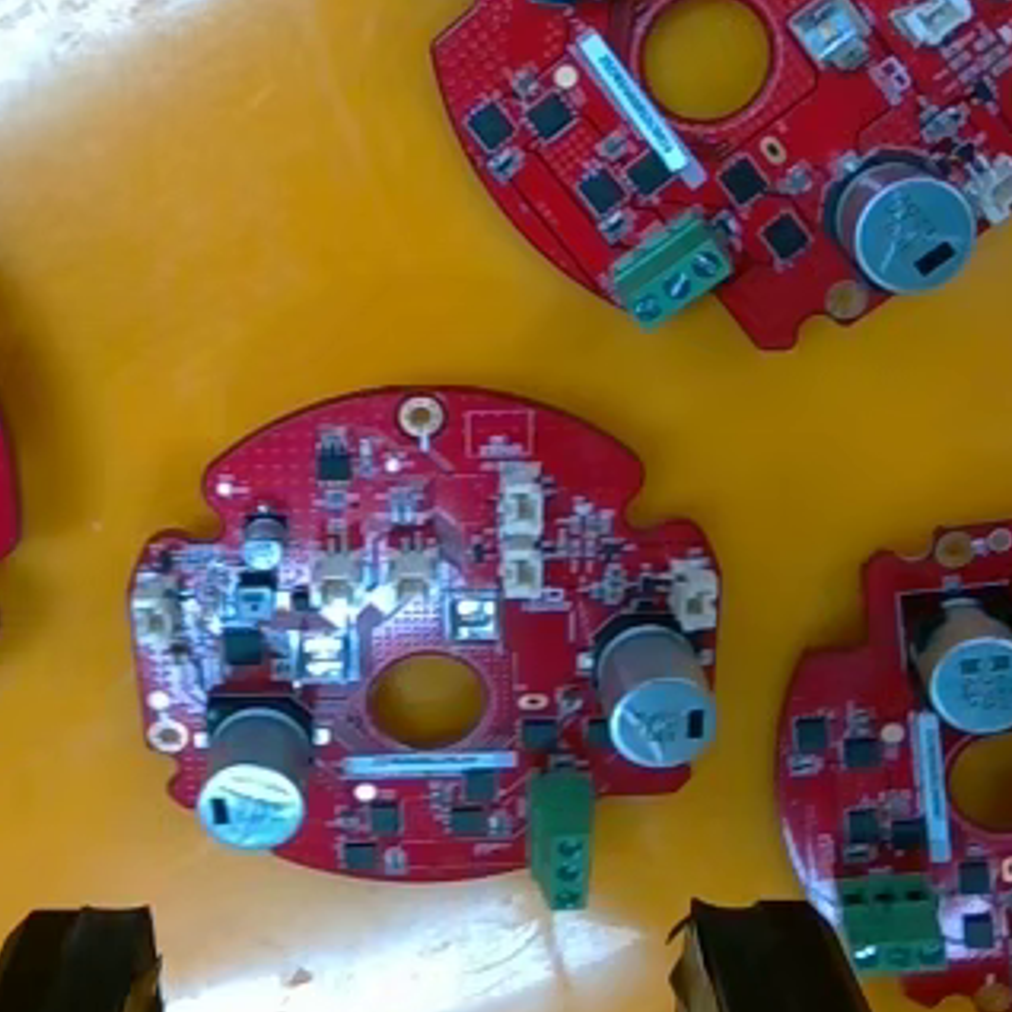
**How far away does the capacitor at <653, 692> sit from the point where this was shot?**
around 18.1 centimetres

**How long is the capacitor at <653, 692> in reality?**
around 2.2 centimetres

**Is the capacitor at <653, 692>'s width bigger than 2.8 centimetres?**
no

